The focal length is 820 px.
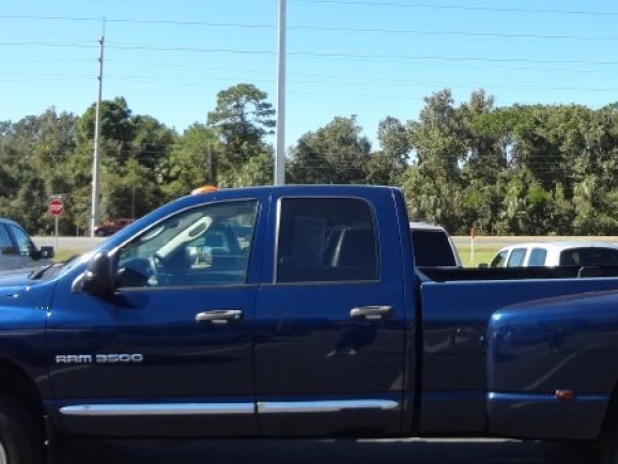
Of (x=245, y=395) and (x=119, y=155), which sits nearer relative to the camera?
(x=245, y=395)

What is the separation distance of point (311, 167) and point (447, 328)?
68665 millimetres

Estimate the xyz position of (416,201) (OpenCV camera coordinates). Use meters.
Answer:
(8.36, -2.37, 63.40)

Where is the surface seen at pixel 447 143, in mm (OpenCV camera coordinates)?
(11105, -7067, 64985)

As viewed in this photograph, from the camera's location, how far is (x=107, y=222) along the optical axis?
64905 mm

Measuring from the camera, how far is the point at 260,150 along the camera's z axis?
77542 millimetres

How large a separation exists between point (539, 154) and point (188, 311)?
67.4 m

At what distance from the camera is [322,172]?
242 ft

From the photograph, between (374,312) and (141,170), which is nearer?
(374,312)

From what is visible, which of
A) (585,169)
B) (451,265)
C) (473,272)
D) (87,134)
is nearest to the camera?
(473,272)

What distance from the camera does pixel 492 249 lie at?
1591 inches

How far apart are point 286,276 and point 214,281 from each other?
44 cm

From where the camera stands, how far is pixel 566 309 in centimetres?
477

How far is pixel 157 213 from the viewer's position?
5263 millimetres

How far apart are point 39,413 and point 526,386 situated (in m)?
3.01

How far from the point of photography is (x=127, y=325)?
16.4 feet

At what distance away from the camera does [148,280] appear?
5141mm

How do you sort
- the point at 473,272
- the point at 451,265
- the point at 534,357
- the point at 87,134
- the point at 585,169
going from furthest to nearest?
the point at 87,134
the point at 585,169
the point at 451,265
the point at 473,272
the point at 534,357

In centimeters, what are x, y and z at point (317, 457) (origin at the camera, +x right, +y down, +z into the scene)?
(7, 181, 675)

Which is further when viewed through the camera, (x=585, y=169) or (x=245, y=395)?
(x=585, y=169)

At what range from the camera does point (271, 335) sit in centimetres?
491

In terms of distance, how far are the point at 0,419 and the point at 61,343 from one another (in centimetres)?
58

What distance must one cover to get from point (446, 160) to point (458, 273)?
197 ft
